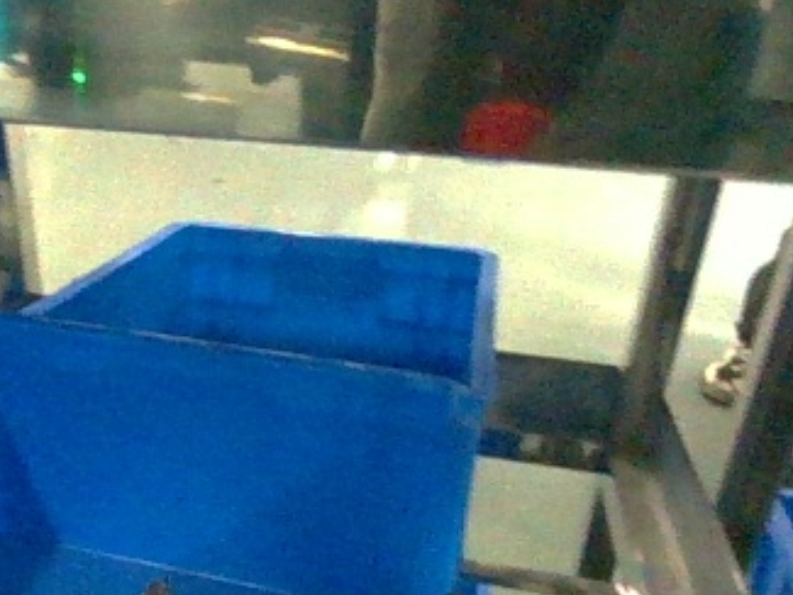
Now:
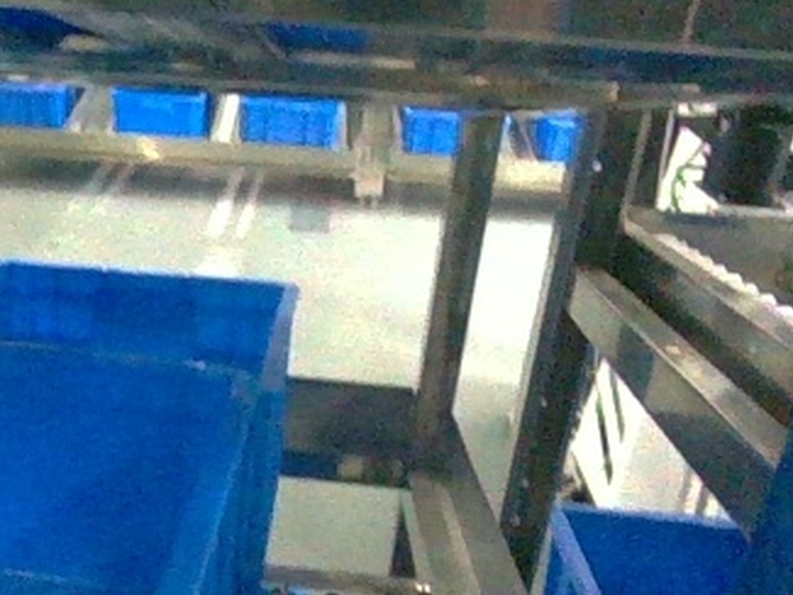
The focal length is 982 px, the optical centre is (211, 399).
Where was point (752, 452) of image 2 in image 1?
out of view
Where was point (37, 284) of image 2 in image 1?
[218, 247]
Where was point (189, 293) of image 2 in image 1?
[377, 260]
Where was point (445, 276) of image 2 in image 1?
[667, 246]
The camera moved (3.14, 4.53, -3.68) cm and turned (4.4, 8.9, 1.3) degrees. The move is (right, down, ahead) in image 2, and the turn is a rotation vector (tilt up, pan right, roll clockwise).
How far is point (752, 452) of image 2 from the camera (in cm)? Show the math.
Same point in image 1: out of view, so can't triangulate
Estimated depth ≈ 51.3 cm
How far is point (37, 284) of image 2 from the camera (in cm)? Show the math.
Same point in image 1: (218, 247)
Lens distortion: small
With the camera's turn undone = (218, 247) rotated by (-4.4, -8.9, -1.3) degrees = (62, 324)
Disparity in y = 324 - 284 = 40 px
Pixels from centre = 324 - 399 = -75 px
Depth = (focal length · move down - pixels from centre · move ahead) / disparity = (982 · 4.53 - (-75) · (-3.68)) / 40 = (4448.46 - 276) / 40 = 4172.46 / 40 = 104.3 cm
